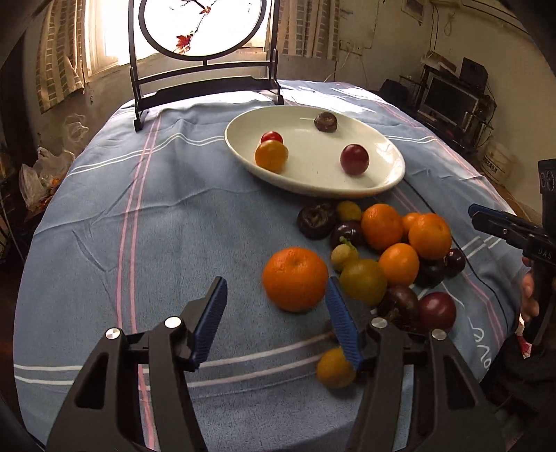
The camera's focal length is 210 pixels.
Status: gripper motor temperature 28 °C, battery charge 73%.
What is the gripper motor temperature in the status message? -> 28 °C
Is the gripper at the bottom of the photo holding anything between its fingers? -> No, its fingers are open and are not gripping anything.
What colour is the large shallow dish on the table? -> The dish is white.
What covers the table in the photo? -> The table is covered with a blue-grey cloth with pink and white stripes.
am i right that the big orange at x=295, y=278 is further from camera than the dark red plum at x=354, y=159
(Y/N) -> N
